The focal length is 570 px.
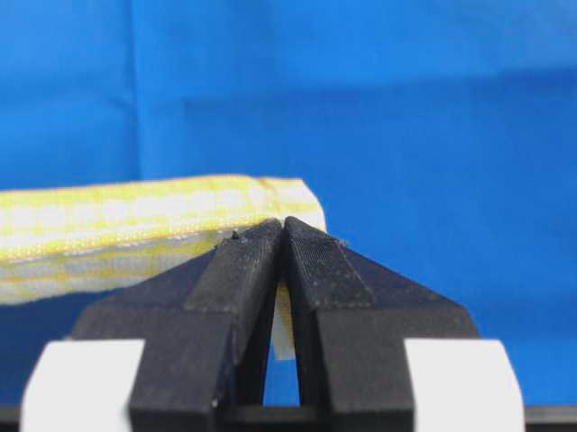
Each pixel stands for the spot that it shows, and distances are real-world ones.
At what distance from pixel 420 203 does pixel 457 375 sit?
20.6 centimetres

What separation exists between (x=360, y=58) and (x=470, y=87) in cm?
5.9

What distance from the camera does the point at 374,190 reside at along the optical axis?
274 mm

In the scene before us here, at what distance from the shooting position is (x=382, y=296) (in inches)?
3.87

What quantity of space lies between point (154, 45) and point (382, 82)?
0.392ft

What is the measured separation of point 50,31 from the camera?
0.295m

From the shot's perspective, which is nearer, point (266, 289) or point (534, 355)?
point (266, 289)

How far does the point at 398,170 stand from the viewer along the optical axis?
0.278m

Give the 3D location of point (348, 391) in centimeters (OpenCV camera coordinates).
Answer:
(0.9, 2.4, 7.6)

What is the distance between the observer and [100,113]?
28.0 centimetres

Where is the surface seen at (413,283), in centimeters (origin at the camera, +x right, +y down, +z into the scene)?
(2.5, 1.3, 10.6)

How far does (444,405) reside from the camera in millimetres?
70

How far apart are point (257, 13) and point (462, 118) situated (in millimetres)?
121

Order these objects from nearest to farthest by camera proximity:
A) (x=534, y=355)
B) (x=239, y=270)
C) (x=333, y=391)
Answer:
1. (x=333, y=391)
2. (x=239, y=270)
3. (x=534, y=355)

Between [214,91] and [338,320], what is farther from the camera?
[214,91]

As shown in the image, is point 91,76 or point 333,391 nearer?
point 333,391

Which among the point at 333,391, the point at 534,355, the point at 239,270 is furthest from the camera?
the point at 534,355

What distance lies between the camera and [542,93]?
29.9cm

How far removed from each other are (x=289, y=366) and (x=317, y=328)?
15.0 centimetres

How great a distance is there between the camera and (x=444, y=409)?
0.230 ft

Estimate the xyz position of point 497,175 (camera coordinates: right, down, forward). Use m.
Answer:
(0.107, -0.018, 0.280)

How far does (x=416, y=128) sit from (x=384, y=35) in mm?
57

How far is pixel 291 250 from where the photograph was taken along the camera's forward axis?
0.437 feet
